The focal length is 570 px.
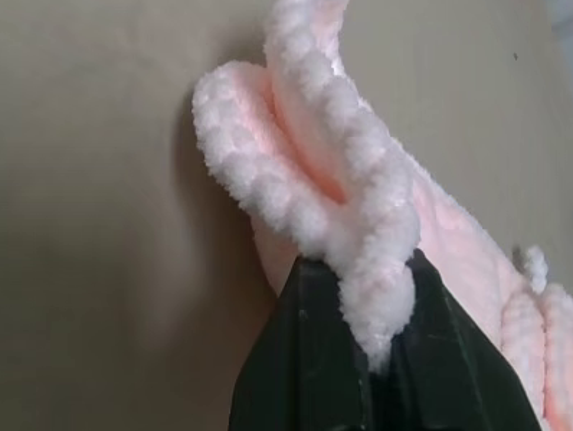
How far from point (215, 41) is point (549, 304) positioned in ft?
0.547

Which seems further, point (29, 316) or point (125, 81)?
point (125, 81)

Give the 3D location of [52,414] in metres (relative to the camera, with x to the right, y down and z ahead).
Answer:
(-0.035, 0.030, 0.086)

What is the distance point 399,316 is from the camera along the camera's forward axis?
67 mm

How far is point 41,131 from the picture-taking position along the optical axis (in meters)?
0.100

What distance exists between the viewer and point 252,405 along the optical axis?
62mm

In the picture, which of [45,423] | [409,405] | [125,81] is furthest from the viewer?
[125,81]

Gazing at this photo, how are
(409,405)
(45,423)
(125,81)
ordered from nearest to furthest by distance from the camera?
(409,405) < (45,423) < (125,81)

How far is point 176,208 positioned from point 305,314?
0.056 m

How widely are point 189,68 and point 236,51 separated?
0.023 m

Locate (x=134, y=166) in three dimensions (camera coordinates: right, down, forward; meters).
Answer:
(-0.030, -0.010, 0.112)

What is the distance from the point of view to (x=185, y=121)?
0.127m

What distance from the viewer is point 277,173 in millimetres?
101

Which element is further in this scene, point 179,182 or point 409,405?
point 179,182

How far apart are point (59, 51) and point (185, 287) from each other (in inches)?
2.02

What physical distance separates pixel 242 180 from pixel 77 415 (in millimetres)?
47

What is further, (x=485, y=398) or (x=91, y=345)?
(x=91, y=345)

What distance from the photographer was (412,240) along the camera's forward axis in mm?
75

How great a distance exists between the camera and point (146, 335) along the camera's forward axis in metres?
0.102

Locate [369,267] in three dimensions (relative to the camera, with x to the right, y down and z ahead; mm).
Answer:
(10, 7, 71)

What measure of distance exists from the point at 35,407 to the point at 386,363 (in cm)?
5.4

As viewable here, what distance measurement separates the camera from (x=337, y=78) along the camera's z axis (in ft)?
0.331

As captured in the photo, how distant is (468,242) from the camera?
0.192 meters
